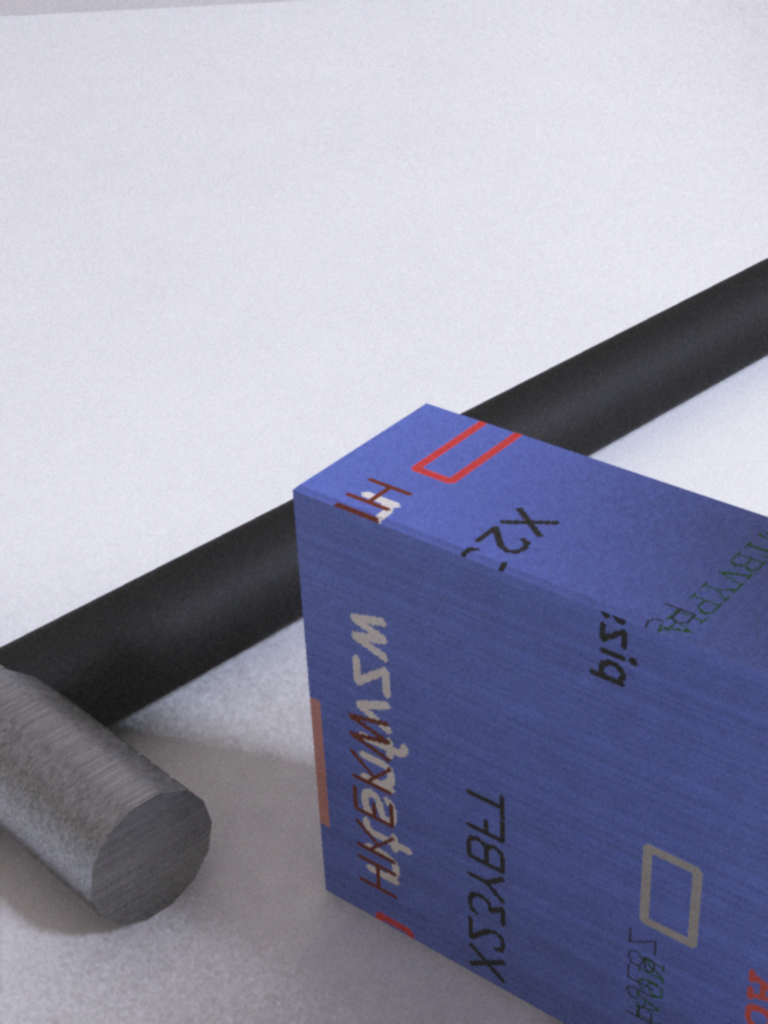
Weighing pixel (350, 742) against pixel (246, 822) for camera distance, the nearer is pixel (350, 742).
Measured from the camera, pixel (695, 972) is 25.0 cm away.
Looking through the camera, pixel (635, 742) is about 23.6 cm away.
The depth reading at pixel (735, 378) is 47.2 cm.
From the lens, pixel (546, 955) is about 27.1 cm away.
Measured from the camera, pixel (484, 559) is 24.0 cm away.
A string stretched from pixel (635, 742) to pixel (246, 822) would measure 11.1 cm.
